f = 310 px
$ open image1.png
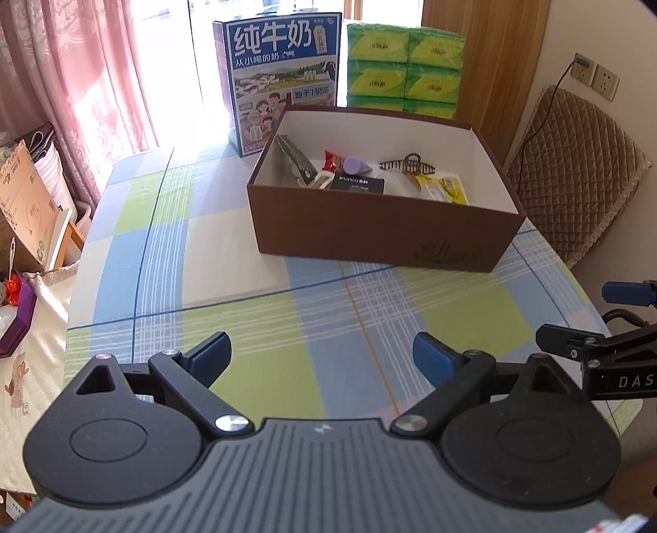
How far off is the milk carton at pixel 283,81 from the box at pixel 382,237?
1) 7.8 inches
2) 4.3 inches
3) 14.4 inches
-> 3
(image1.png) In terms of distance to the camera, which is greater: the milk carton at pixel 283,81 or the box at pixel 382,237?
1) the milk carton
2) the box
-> 1
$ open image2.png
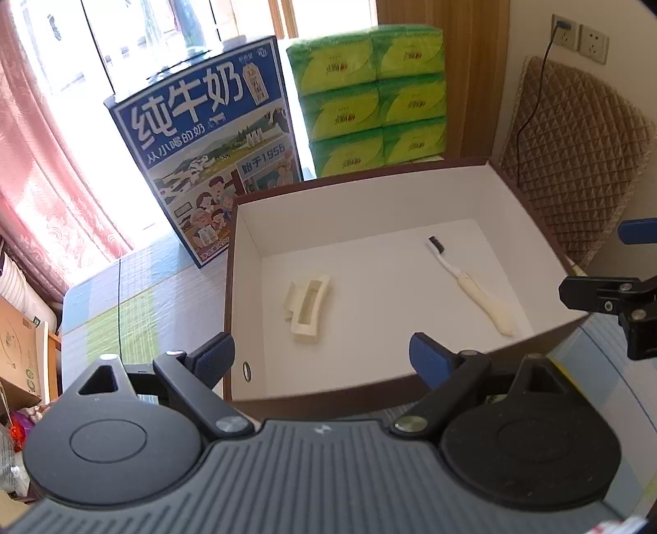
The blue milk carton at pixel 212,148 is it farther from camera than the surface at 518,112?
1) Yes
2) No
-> 2
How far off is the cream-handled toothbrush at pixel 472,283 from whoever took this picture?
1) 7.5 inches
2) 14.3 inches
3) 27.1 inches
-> 2
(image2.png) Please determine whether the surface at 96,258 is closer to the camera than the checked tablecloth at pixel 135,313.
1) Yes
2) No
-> 2
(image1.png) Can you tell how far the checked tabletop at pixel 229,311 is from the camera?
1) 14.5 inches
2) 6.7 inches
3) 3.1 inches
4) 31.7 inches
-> 1
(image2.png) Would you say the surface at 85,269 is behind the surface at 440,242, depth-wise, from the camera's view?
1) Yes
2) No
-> 1
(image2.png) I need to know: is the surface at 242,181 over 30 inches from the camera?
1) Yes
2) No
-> 2
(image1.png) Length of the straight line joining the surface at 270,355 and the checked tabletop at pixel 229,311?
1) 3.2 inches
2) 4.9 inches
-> 1
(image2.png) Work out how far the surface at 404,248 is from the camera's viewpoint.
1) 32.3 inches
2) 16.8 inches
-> 2
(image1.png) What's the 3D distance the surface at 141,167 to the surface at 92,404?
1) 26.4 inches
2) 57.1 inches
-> 1
